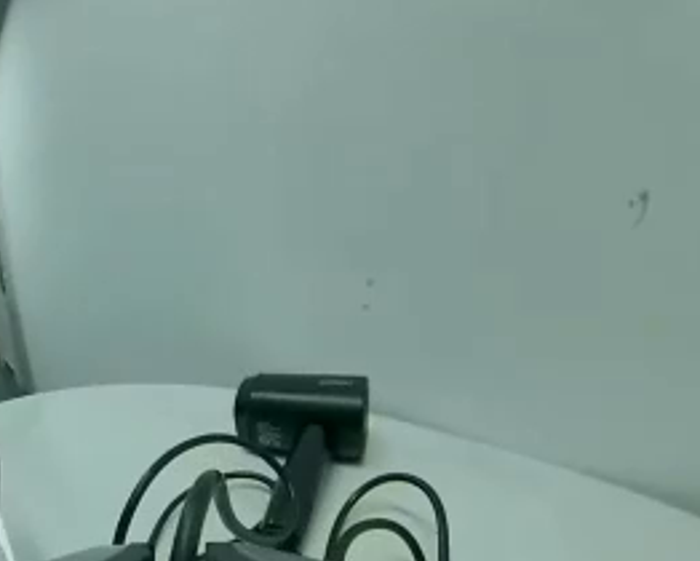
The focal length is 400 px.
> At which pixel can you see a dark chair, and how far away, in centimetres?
No dark chair in view, so I can't say.
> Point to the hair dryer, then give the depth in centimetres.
(300, 407), 34 centimeters
